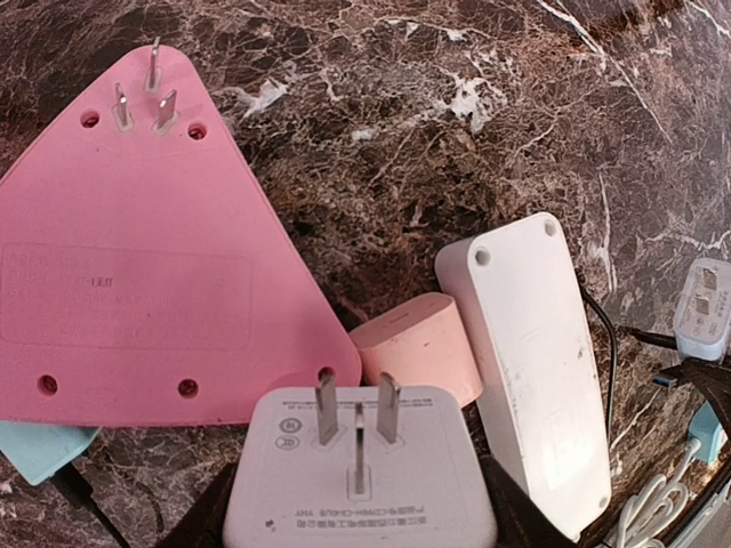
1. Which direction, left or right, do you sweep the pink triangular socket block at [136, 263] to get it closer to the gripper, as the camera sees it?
right
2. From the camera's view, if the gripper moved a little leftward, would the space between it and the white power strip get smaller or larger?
larger
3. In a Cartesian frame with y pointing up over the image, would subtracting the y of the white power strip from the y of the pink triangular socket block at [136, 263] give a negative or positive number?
positive
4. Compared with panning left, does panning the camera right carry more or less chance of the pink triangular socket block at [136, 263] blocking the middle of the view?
less
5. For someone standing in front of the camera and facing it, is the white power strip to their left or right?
left
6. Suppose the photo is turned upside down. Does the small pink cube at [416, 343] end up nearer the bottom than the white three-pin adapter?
yes
